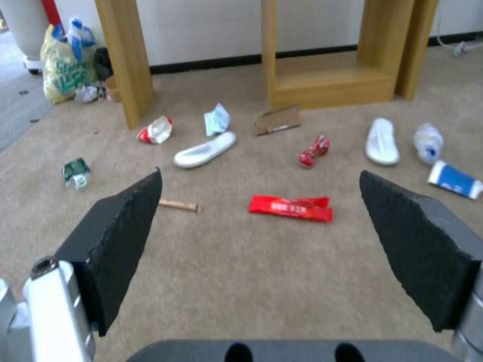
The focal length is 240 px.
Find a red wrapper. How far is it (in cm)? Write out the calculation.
Position in the image: (309, 209)
Endpoints: (249, 207), (331, 210)
Apparent size = √((331 - 249)² + (210 - 207)²) = 82 px
Real size ≈ 23.1 cm
Depth = focal length · real size / apparent size = 240 · 23.1 / 82 = 67.6 cm
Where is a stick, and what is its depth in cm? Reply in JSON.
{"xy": [190, 206], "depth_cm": 74.7}
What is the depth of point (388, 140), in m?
0.868
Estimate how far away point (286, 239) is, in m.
0.649
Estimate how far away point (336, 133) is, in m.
0.981
